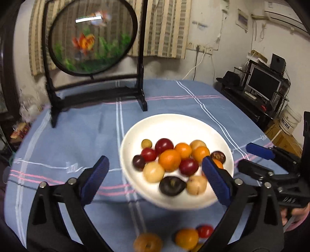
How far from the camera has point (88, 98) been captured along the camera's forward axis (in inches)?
14.58

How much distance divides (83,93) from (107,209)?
0.369m

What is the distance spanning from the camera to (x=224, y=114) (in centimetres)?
40.6

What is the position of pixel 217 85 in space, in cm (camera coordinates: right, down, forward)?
(76.9, -45.5, 126.5)

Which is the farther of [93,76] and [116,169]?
[93,76]

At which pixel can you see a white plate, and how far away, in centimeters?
(174, 124), 32.8 centimeters

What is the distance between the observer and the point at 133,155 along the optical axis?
24.4 centimetres

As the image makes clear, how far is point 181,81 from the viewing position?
2.008ft

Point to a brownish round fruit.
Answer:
(147, 243)

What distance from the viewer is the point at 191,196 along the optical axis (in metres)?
0.183

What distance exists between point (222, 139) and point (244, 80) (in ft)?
4.798

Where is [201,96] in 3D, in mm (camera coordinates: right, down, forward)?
(205, -116, 493)

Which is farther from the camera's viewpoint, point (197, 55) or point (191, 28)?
point (197, 55)

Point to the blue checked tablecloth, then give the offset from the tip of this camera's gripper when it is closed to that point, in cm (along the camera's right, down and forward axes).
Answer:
(77, 135), offset (-21.5, 0.1, 14.9)

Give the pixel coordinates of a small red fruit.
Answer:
[205, 231]

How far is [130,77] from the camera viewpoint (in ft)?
1.275

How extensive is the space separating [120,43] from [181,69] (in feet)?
2.922

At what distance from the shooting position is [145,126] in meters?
0.301

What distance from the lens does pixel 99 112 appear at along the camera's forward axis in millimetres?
365

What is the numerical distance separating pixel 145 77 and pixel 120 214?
1.065 meters

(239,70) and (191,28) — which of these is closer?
(191,28)

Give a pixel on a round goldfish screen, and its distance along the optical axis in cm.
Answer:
(93,36), 25.5 cm
